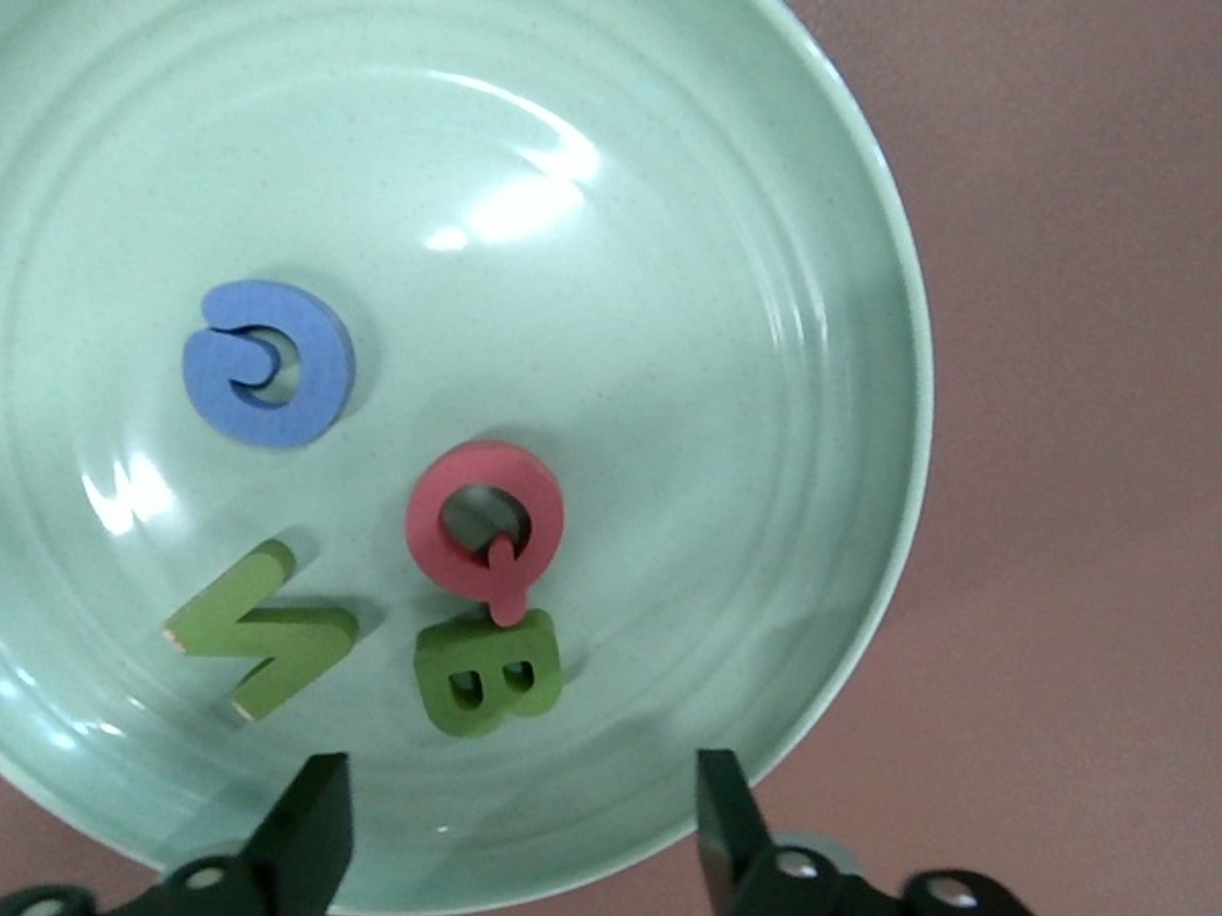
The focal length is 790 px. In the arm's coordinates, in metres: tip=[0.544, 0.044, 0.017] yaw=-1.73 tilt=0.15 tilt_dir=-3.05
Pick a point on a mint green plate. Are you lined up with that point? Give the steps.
Mint green plate: pixel (602, 233)
Going straight down, the gripper lands at: (522, 735)
Error right in the picture ≈ 0.018 m
Error up in the picture ≈ 0.108 m
Picture right, in the arm's axes = (cos(yaw), sin(yaw)) = (cos(-1.73), sin(-1.73)) = (-0.159, -0.987)
Picture up, in the arm's axes = (-sin(yaw), cos(yaw)) = (0.987, -0.159)
Move = error right × picture right + error up × picture up = 0.018 × (-0.159, -0.987) + 0.108 × (0.987, -0.159) = (0.104, -0.035) m
Target = tip + move = (0.544, 0.044) + (0.104, -0.035) = (0.648, 0.009) m
Distance to move = √(0.104² + (-0.035)²) = 0.110 m
Lined up (within 0.02 m)? 0.110 ≥ 0.02, so no
